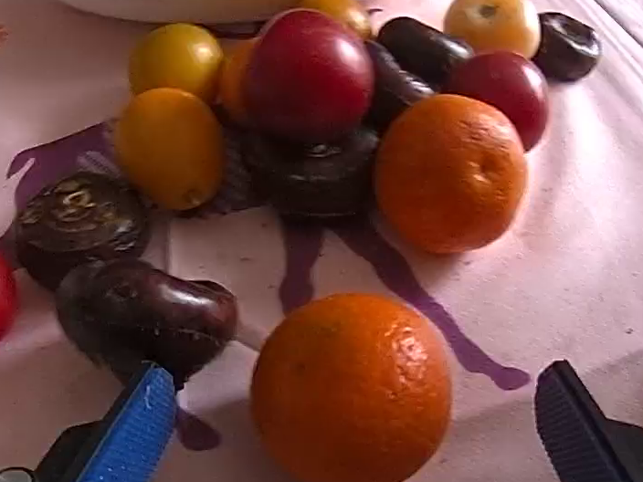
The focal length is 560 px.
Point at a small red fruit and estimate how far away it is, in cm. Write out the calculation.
Position in the image: (501, 79)
Edge pixels: (466, 60), (547, 118)
Apparent size = sqrt((547 - 466)**2 + (118 - 60)**2) = 100 px
True size ~ 3.5 cm
Depth = focal length * true size / apparent size = 560 * 3.5 / 100 = 19.6 cm
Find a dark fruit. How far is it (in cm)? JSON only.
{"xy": [86, 215], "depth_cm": 14.6}
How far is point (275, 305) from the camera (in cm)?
15.8
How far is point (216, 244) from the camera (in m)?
0.17
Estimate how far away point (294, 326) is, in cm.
11.3
